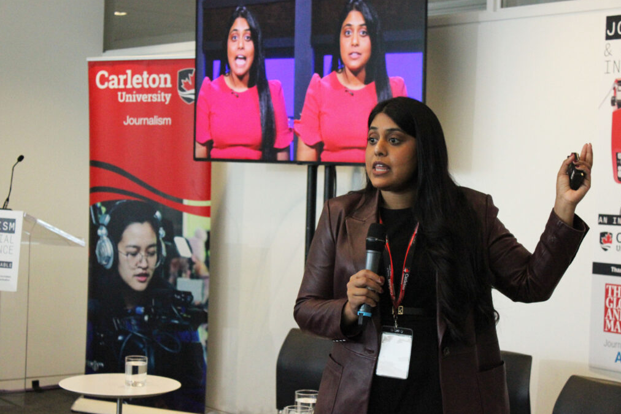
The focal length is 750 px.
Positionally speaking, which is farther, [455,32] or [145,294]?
[145,294]

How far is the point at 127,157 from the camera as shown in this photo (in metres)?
5.30

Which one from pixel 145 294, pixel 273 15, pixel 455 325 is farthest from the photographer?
pixel 145 294

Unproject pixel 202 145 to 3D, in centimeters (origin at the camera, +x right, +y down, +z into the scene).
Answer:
(-67, -38, 460)

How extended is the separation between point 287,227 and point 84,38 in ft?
8.69

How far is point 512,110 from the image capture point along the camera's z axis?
3885 millimetres

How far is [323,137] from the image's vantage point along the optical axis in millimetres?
4063

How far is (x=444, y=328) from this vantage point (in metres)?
1.72

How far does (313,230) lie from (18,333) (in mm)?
2895

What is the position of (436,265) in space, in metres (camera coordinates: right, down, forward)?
(0.30, 0.14, 1.75)

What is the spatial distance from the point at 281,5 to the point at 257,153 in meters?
0.85

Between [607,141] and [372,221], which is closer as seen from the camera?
[372,221]

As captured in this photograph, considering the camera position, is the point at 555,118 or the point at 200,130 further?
the point at 200,130

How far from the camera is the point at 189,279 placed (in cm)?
510

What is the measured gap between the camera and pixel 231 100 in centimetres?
441

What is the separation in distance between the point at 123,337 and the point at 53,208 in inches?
59.5

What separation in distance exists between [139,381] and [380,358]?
2.13 meters

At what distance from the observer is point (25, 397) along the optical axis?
5762 millimetres

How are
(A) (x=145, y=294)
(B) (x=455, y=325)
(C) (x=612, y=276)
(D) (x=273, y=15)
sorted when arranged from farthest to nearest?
(A) (x=145, y=294) > (D) (x=273, y=15) > (C) (x=612, y=276) > (B) (x=455, y=325)

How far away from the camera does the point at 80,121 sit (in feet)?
20.7

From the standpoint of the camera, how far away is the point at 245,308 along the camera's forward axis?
5257mm

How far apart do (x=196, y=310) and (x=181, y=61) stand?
1.70 m

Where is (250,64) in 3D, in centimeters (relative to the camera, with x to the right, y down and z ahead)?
(-34, -82, 430)
